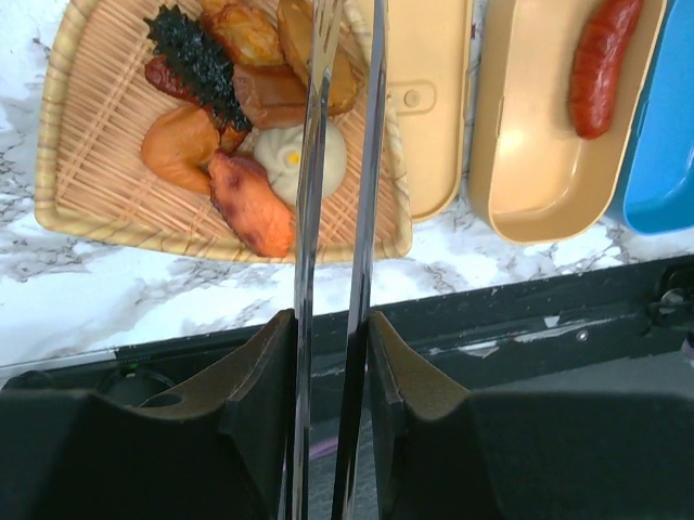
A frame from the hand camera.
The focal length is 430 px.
Starting from the centre of the picture, which direction leads away from the woven tray located at 98,194, left or right? Answer: Right.
If this photo were printed and then turned round through a half circle, which side would the woven tray located at 98,194 be on, left or right? Answer: Right.
